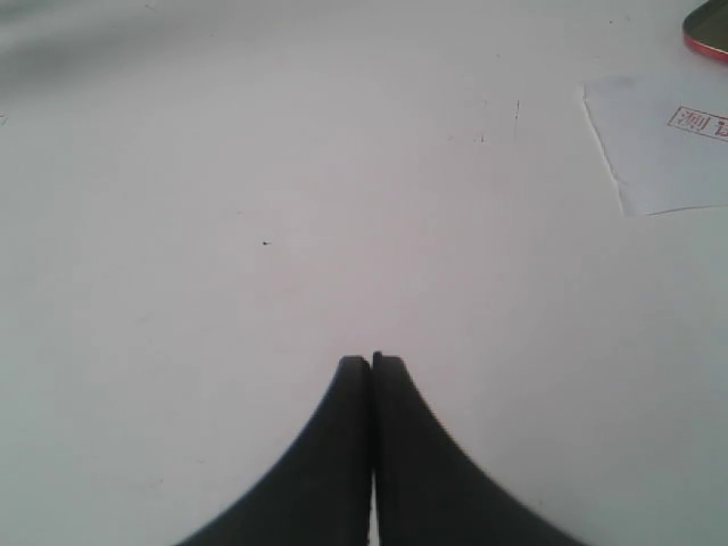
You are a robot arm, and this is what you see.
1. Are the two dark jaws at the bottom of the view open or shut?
Shut
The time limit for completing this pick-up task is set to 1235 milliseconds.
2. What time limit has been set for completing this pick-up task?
The time limit is 1235 milliseconds.
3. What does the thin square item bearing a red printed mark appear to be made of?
Paper
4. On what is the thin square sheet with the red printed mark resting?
On the white surface
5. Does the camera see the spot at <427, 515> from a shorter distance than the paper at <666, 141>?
yes
